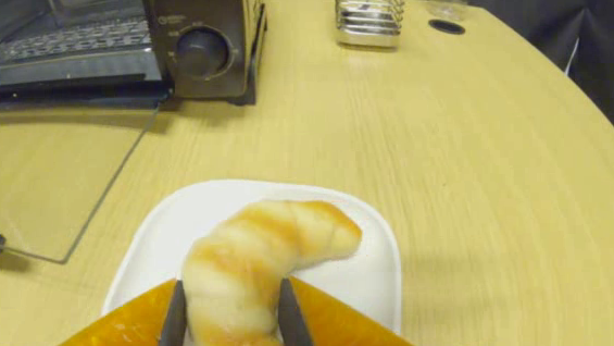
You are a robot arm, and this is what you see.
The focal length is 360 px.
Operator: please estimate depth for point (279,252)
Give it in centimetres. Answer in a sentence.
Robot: Its depth is about 14.8 centimetres.
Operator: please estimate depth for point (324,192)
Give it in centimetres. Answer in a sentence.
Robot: Its depth is about 19.7 centimetres.
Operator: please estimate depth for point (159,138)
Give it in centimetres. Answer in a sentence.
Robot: Its depth is about 24.3 centimetres.
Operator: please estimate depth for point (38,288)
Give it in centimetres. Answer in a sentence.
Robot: Its depth is about 14.6 centimetres.
